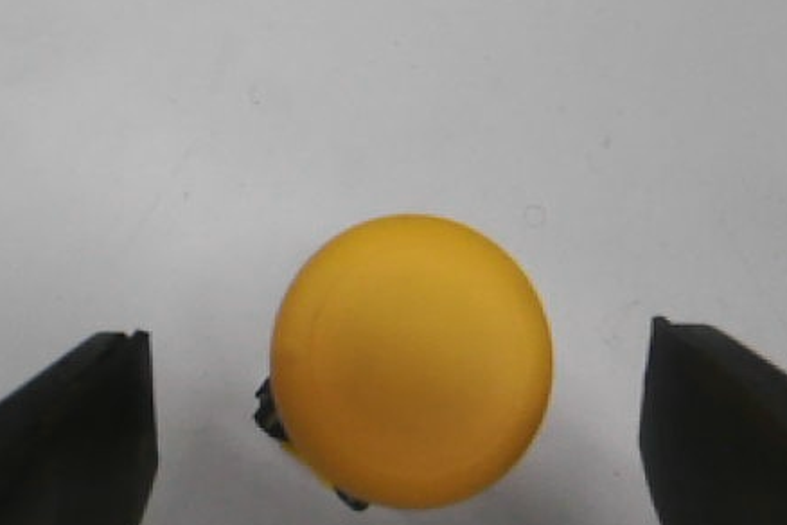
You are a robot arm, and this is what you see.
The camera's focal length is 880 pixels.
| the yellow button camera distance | 5 in. |
